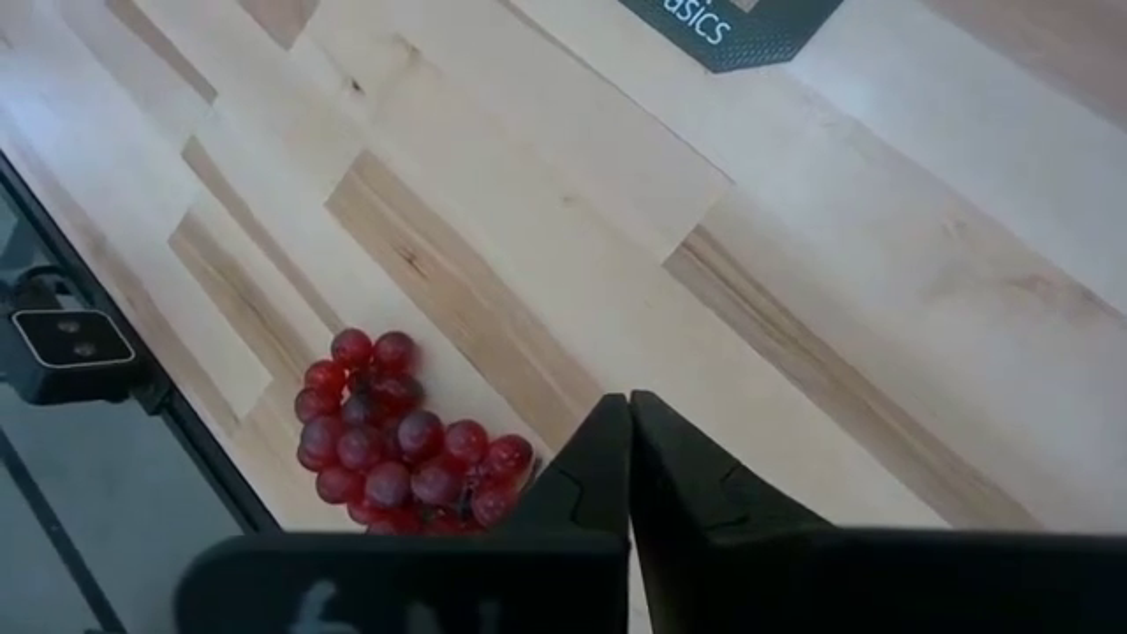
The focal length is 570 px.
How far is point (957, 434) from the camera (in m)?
0.196
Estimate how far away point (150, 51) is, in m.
0.331
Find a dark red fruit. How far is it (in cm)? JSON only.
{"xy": [390, 478], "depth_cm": 22.1}
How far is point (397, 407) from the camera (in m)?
0.251
